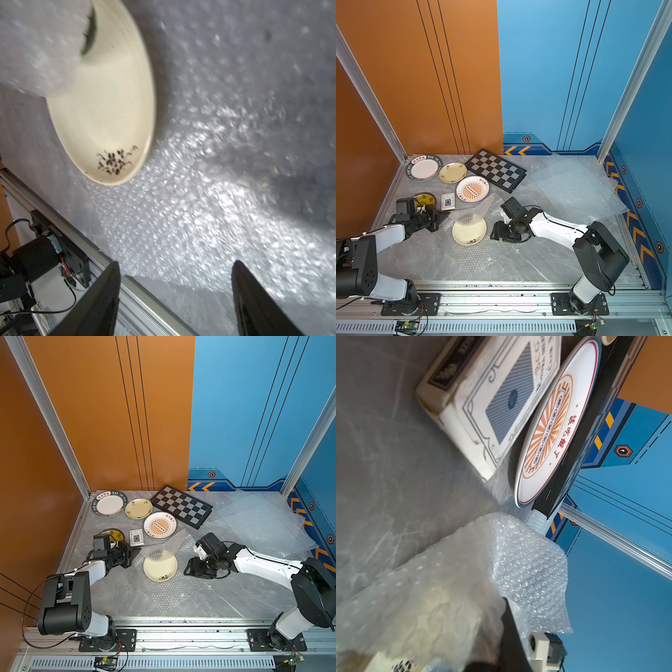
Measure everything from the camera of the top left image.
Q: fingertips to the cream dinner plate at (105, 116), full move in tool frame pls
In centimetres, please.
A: You'd move 7.2 cm to the left, 4.5 cm up and 12.2 cm forward.
